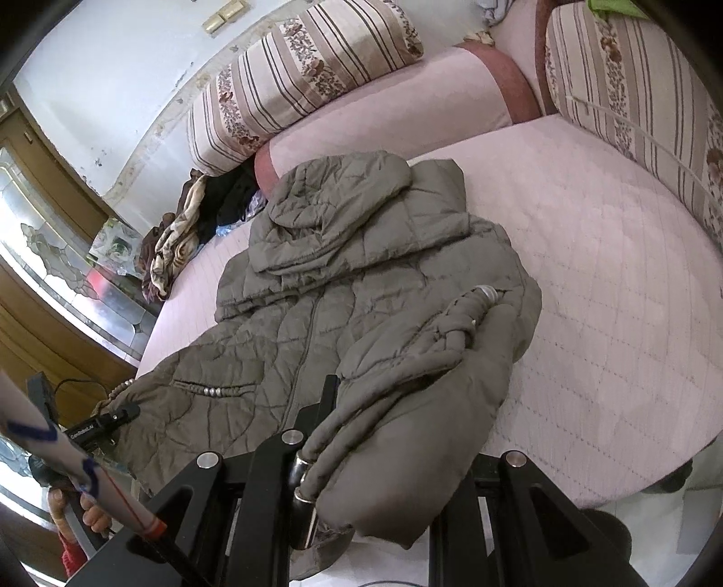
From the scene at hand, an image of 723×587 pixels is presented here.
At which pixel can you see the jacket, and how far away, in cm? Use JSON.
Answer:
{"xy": [362, 294], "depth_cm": 34.1}

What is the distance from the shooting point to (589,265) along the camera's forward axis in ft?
0.75

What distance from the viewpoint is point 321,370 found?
0.956 ft

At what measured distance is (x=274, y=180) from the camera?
695mm

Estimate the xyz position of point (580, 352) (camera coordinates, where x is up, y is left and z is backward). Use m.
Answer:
(-0.038, -0.209, -0.194)

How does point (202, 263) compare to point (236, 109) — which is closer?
point (236, 109)

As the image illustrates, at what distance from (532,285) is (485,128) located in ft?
1.74

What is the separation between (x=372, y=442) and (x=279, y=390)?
0.854 ft

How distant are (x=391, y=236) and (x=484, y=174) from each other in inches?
9.71

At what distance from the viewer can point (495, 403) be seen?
7.7cm

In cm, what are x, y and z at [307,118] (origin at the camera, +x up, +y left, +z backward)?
(52.2, 13.5, -61.2)

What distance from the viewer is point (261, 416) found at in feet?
0.95

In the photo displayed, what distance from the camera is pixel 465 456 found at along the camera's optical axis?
0.07 metres

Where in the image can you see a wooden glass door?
[45,271]

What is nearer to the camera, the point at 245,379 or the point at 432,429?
the point at 432,429

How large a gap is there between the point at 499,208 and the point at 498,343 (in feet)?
1.13

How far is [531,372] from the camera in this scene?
215 mm

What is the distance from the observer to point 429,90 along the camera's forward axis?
0.48m

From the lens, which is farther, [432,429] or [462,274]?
[462,274]
